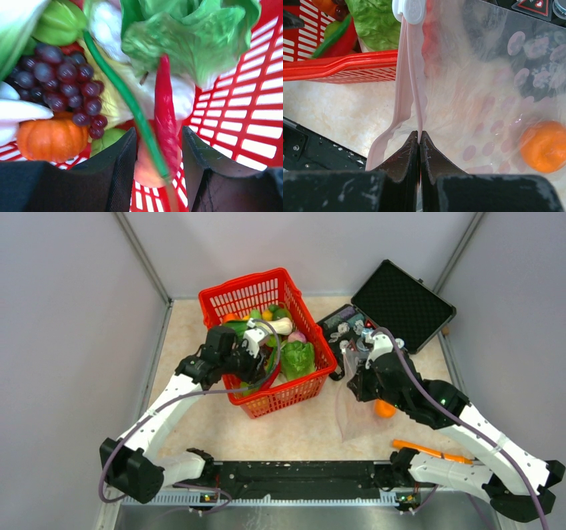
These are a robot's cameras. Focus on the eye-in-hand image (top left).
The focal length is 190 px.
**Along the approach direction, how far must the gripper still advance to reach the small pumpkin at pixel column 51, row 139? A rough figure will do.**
Approximately 3 centimetres

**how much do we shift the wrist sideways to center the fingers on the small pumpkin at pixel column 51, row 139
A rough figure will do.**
12 centimetres to the left

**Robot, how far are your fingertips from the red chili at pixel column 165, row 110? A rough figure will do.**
Approximately 4 centimetres

